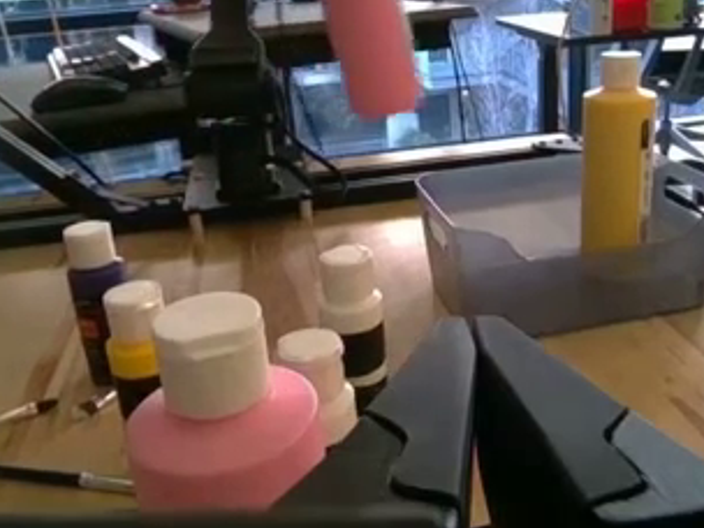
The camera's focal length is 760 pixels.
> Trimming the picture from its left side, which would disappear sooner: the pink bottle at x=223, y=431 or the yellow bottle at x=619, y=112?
the pink bottle
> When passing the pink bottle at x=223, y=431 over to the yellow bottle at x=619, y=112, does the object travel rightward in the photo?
yes
